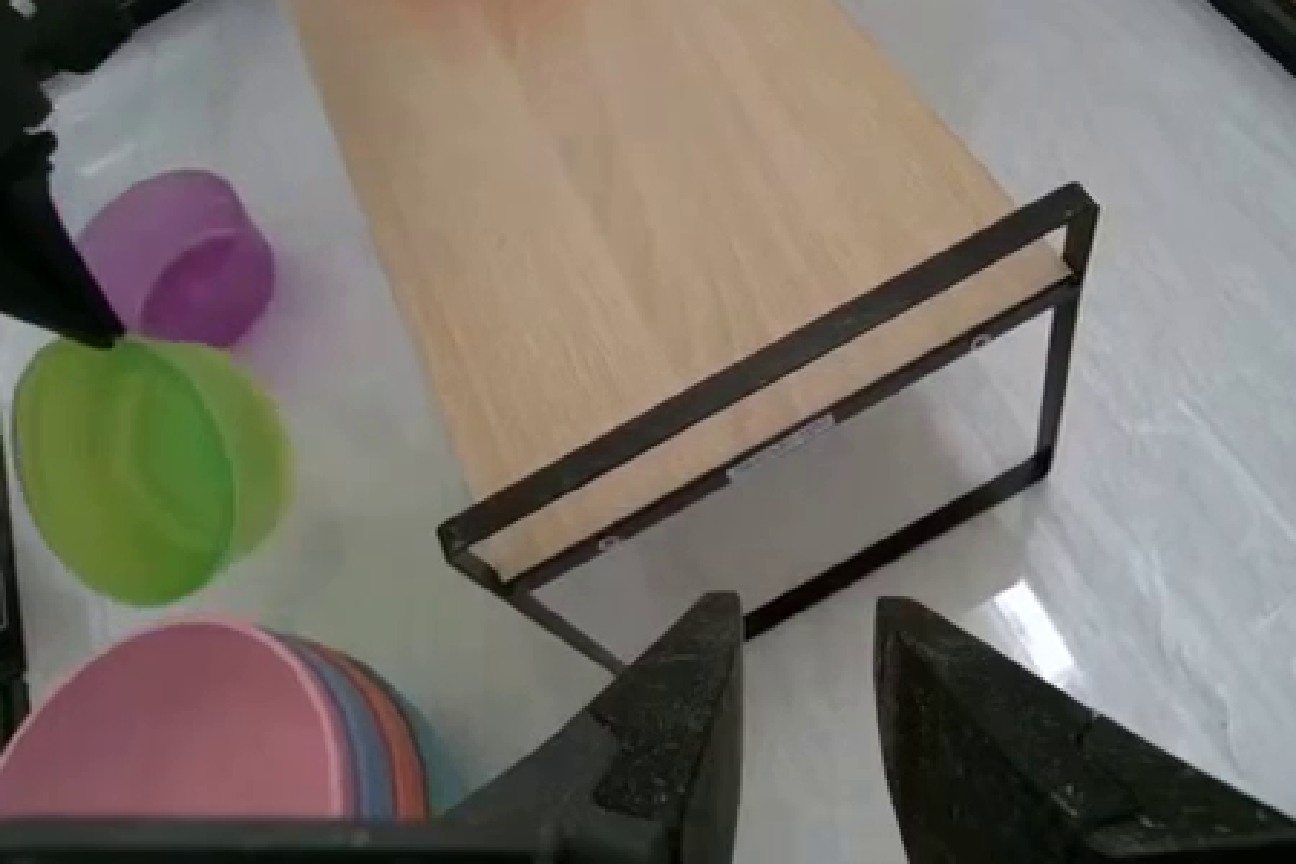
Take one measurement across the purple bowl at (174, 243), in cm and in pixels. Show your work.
Actual size ≈ 11.4 cm
Edge pixels: (132, 187), (234, 341)
Apparent size = √((234 − 132)² + (341 − 187)²) = 185 px
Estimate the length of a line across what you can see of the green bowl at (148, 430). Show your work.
Actual size ≈ 11.3 cm
Edge pixels: (151, 341), (151, 603)
Apparent size = 603 − 341 = 262 px
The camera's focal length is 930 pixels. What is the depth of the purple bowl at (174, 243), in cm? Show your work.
Distance = focal length × actual size / apparent size = 930 × 11.4 / 185 = 57.3 cm
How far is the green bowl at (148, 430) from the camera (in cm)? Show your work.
Distance = focal length × actual size / apparent size = 930 × 11.3 / 262 = 40.1 cm
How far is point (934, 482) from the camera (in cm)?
42.3
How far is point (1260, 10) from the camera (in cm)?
48.3
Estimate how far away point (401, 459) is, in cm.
50.0
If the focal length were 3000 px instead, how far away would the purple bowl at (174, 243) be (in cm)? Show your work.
Distance = focal length × actual size / apparent size = 3000 × 11.4 / 185 = 184.9 cm
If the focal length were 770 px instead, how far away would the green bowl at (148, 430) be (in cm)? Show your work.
Distance = focal length × actual size / apparent size = 770 × 11.3 / 262 = 33.2 cm
